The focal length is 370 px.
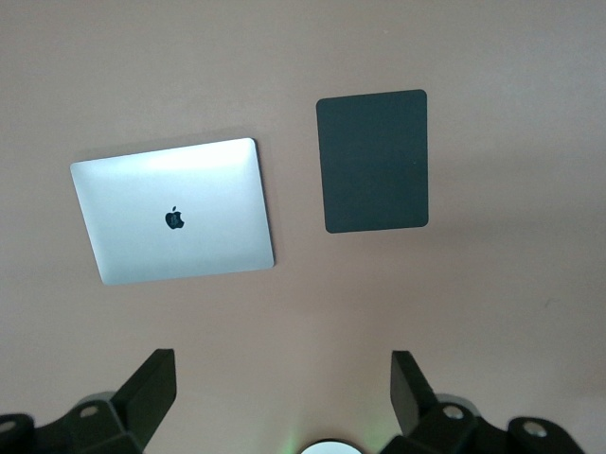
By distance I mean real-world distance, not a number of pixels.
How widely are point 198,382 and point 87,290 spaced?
0.260 m

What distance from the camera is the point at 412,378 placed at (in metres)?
0.125

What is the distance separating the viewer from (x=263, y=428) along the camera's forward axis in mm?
701

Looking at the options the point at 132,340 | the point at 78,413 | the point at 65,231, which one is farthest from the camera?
the point at 132,340

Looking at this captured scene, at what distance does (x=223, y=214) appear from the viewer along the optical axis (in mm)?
590

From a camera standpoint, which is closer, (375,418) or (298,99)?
(298,99)

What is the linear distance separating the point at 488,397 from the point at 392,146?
1.598 feet

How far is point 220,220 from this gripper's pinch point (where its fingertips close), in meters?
0.455

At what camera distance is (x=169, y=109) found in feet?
1.853

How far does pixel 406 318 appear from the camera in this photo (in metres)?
0.631

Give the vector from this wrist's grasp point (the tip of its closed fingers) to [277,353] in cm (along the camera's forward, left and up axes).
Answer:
(49.5, 4.0, -15.8)

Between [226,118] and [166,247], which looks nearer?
[226,118]

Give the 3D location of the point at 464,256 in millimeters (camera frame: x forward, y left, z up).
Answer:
(599, -260, -42)

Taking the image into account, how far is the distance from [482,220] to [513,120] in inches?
6.17

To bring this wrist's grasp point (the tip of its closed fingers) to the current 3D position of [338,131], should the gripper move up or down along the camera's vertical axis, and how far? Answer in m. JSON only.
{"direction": "up", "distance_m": 0.214}

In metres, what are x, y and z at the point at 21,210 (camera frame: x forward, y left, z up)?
(0.616, 0.483, 0.035)

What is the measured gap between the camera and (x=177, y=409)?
0.700m

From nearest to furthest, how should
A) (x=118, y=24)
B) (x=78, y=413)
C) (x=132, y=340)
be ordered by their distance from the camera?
(x=78, y=413) → (x=118, y=24) → (x=132, y=340)

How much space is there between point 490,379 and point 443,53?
554 mm

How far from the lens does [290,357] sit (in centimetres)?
66.1

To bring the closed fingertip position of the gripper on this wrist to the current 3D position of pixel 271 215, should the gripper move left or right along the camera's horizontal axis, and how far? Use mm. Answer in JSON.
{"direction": "left", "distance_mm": 46}

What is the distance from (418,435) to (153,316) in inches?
25.31

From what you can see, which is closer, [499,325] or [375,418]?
[499,325]

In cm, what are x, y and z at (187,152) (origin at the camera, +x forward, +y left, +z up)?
(57.1, 18.4, 12.2)

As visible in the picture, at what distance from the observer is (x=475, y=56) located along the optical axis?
52.6 cm

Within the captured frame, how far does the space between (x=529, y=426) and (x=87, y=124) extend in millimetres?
666

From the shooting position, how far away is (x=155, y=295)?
643 millimetres
